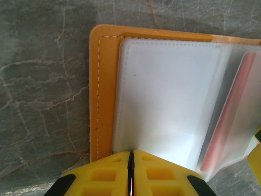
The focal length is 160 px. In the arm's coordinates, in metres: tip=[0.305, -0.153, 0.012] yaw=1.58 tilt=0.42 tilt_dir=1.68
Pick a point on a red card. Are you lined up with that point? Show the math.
Red card: at (228, 118)
Where the gripper would land: (127, 153)
Error right in the image ≈ 0.070 m
Error up in the image ≈ 0.012 m
Image right, in the arm's axes = (cos(yaw), sin(yaw)) = (cos(1.58), sin(1.58)) = (-0.009, 1.000)
Image up, in the arm's axes = (-sin(yaw), cos(yaw)) = (-1.000, -0.009)
Move = error right × image right + error up × image up = 0.070 × (-0.009, 1.000) + 0.012 × (-1.000, -0.009) = (-0.013, 0.070) m
Target = tip + move = (0.305, -0.153) + (-0.013, 0.070) = (0.292, -0.083) m
Length of the move = √((-0.013)² + 0.070²) = 0.071 m
Lined up (within 0.02 m)? 0.071 ≥ 0.02, so no
